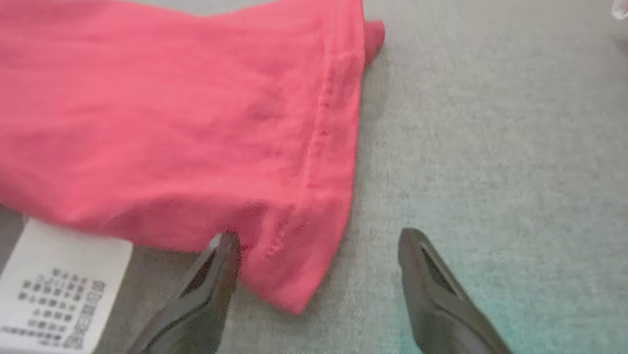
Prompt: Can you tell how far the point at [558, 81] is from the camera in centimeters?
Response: approx. 18.1 centimeters

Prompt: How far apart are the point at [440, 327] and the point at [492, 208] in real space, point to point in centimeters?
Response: approx. 6.4 centimeters

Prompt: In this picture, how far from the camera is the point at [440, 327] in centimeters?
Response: approx. 7.6 centimeters

